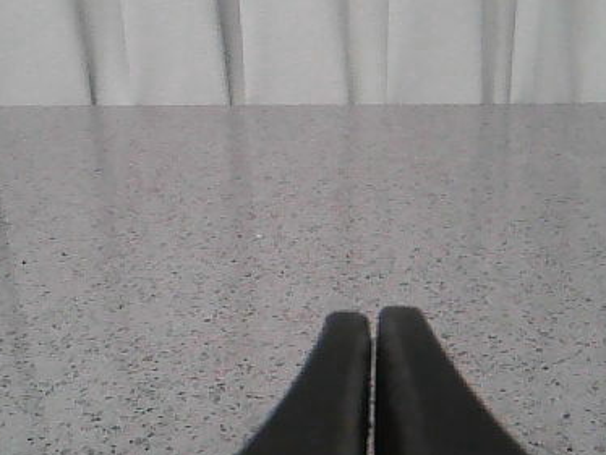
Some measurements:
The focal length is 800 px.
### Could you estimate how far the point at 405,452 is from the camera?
~8.2 cm.

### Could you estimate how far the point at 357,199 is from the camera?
~53.5 cm.

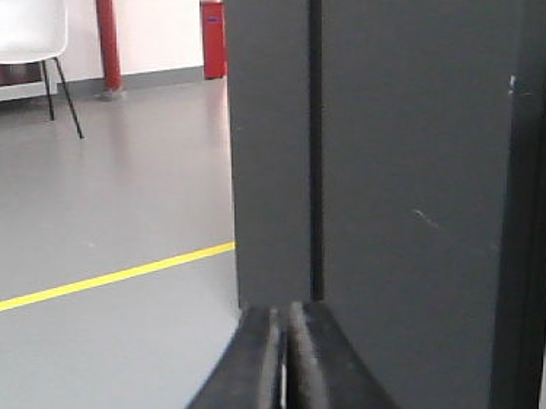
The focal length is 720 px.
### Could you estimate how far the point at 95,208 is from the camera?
~278.3 cm.

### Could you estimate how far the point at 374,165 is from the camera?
~126.7 cm.

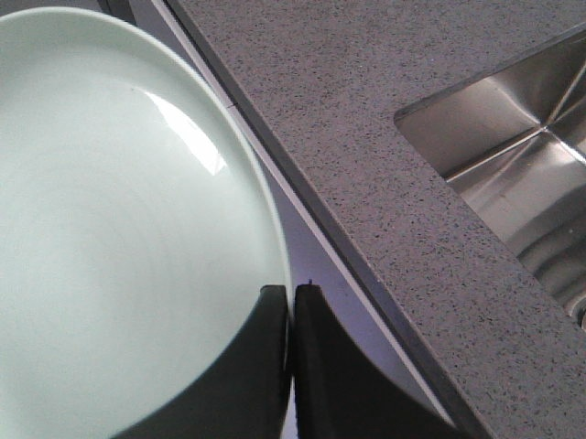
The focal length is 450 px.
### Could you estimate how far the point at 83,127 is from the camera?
~15.5 cm.

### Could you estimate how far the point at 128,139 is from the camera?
~14.9 cm.

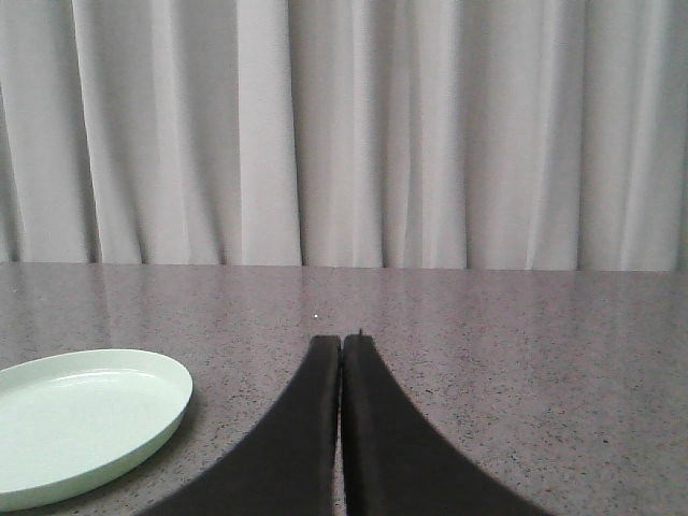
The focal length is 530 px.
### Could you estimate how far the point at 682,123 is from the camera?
~73.1 cm.

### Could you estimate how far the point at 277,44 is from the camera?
~72.7 cm.

